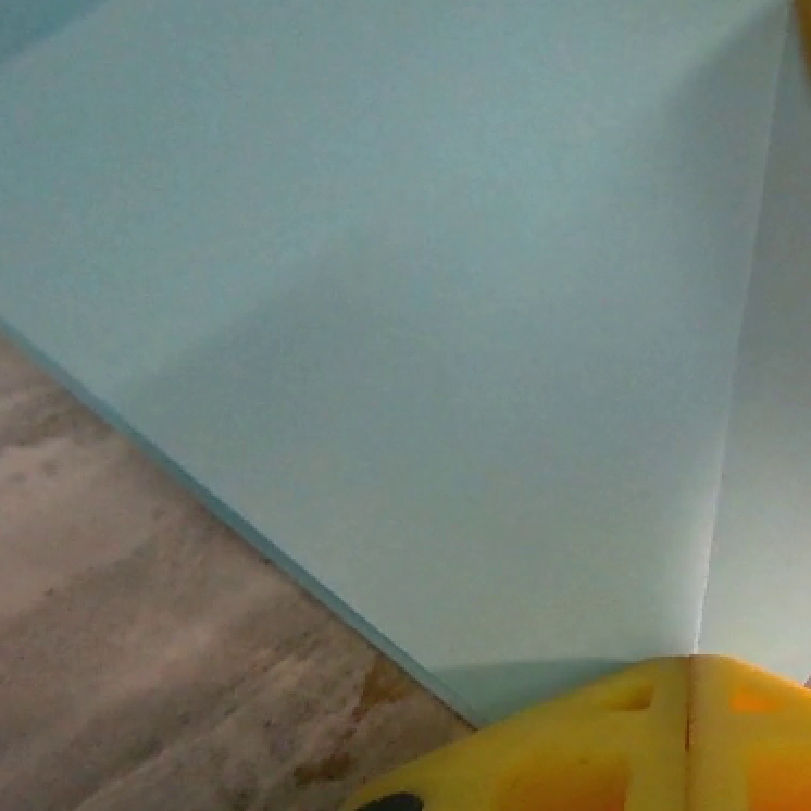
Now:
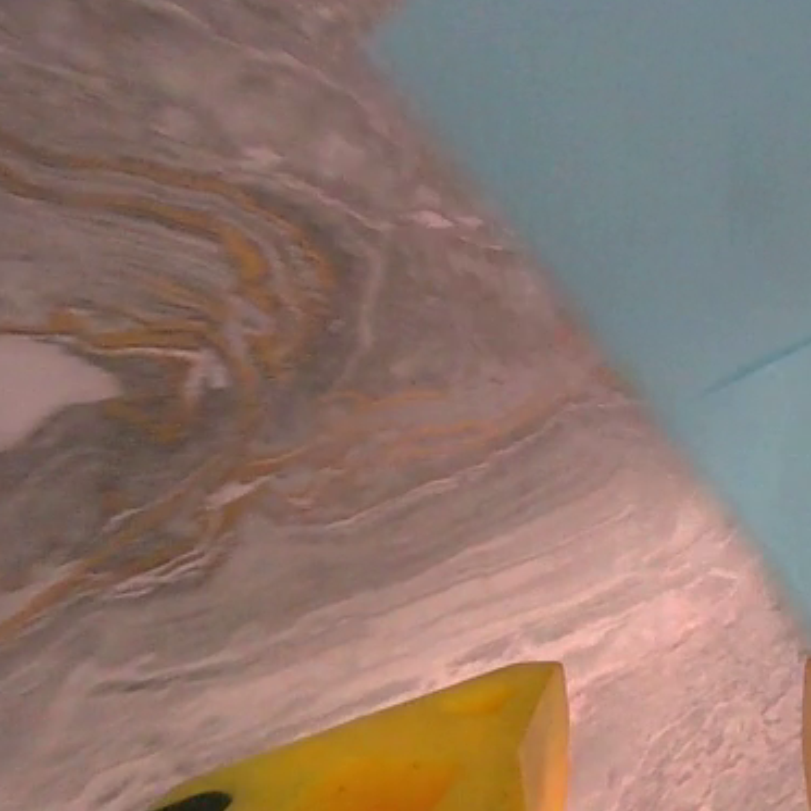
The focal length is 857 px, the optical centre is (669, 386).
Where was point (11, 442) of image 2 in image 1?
out of view
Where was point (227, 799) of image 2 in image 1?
on the gripper
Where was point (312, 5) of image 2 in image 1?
out of view
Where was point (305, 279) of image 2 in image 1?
out of view
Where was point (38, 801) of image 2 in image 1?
out of view
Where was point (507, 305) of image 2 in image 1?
out of view
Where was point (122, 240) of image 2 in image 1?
out of view
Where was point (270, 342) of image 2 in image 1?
out of view
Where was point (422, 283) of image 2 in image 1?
out of view
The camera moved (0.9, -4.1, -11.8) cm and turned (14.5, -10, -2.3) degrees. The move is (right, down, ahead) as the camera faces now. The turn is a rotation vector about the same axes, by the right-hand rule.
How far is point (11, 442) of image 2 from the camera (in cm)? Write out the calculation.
Match in image 1: out of view, so can't triangulate
Depth by eye: about 14.4 cm
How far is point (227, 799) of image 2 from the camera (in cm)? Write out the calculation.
Match in image 1: it moves with the camera, so can't triangulate
Depth by eye: about 6.4 cm
